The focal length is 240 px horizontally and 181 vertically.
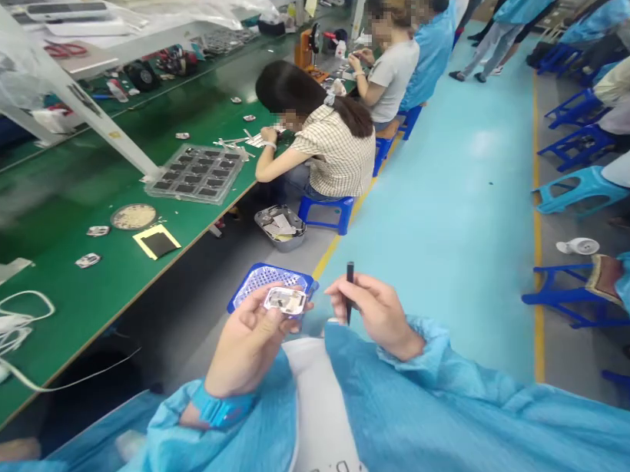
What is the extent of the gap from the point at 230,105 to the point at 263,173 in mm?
684

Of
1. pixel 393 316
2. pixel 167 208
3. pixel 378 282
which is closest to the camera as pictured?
pixel 393 316

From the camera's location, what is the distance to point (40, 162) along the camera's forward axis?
0.868 metres

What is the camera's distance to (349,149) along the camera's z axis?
0.770 metres

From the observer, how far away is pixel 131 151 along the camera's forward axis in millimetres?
706

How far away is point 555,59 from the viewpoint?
8.884 ft

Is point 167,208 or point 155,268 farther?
point 167,208

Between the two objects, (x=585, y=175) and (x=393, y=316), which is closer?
(x=393, y=316)

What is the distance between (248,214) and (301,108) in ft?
3.152

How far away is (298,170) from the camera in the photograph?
1119 millimetres

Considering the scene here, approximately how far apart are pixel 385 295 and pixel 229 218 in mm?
1434

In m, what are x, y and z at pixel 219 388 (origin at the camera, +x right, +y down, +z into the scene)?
(-0.095, 0.201, 0.265)

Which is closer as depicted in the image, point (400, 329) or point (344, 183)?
point (400, 329)

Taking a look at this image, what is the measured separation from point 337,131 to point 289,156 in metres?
0.183

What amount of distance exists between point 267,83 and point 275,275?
2.826ft

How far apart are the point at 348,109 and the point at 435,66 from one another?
128.2 centimetres

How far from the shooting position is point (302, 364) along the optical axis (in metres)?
0.367

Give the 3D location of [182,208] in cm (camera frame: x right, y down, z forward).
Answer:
(-42.6, -12.3, 78.8)

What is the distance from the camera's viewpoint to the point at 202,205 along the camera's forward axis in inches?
31.05

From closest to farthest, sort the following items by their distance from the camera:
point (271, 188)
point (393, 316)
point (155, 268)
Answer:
point (393, 316)
point (155, 268)
point (271, 188)

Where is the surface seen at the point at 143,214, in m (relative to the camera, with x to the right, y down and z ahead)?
(-0.532, -0.094, 0.764)

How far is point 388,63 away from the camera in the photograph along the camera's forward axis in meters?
0.969

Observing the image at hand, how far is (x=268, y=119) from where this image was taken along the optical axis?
1003 mm
